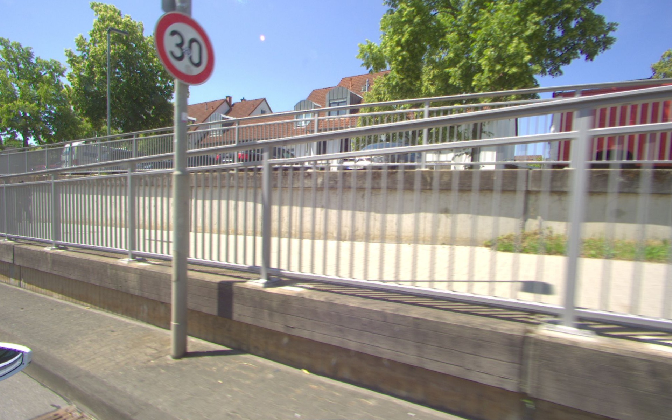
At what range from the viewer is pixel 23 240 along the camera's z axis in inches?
270

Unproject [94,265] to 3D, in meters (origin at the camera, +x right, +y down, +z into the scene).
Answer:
(-3.35, 0.66, 4.76)

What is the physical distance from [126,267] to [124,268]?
4.4 inches

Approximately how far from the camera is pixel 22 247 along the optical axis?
626cm

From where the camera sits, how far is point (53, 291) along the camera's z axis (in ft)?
19.0

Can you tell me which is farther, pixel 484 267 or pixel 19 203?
pixel 19 203

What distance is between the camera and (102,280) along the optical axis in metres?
4.63

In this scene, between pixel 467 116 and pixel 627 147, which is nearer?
pixel 627 147

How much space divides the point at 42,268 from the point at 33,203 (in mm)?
1471

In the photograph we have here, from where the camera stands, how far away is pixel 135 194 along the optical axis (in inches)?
177

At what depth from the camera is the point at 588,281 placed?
12.0ft

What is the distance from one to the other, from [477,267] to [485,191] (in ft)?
6.86

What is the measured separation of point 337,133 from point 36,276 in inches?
259

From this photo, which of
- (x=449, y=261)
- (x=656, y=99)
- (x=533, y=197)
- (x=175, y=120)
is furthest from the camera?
(x=533, y=197)

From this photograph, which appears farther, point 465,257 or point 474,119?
point 465,257

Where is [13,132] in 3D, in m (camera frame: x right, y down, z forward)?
(-23.35, -5.81, 24.83)

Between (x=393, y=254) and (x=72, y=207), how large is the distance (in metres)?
5.26

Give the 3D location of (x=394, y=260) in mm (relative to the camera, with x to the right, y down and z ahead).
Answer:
(829, 604, 4918)

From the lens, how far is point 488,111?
2.17 meters

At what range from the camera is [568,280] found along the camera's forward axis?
3.57 metres

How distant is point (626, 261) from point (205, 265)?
5.43 metres

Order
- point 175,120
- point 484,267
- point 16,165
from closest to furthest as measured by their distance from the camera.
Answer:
point 175,120, point 484,267, point 16,165

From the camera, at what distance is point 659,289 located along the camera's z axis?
129 inches
